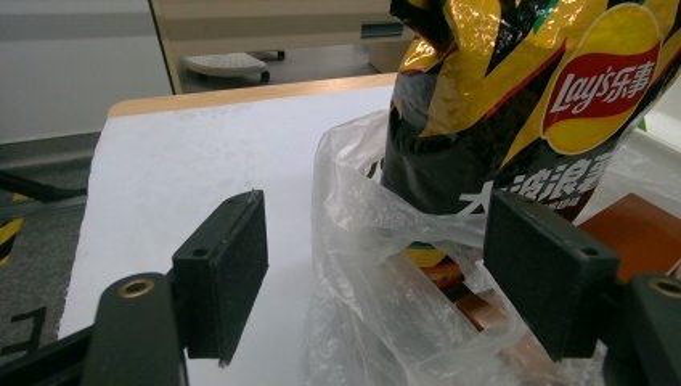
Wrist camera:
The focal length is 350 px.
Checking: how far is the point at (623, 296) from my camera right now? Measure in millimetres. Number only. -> 64
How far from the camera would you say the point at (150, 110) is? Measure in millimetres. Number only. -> 431
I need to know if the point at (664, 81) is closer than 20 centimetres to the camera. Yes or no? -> yes
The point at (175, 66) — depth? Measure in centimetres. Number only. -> 131
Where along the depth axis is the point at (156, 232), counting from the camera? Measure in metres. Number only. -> 0.27
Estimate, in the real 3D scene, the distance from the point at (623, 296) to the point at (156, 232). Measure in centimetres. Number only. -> 28
